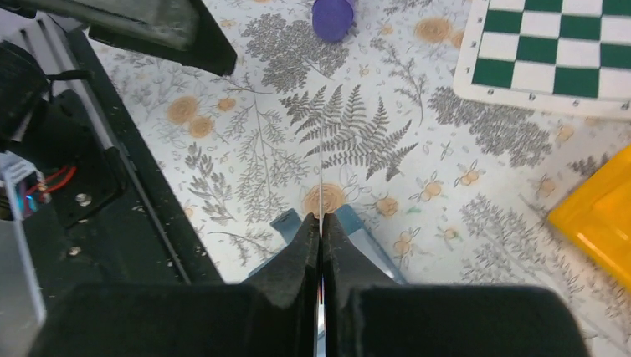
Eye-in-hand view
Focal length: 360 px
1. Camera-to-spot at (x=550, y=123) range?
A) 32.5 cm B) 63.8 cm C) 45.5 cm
A
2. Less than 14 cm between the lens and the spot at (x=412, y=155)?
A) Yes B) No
B
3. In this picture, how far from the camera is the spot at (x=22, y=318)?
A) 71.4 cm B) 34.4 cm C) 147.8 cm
B
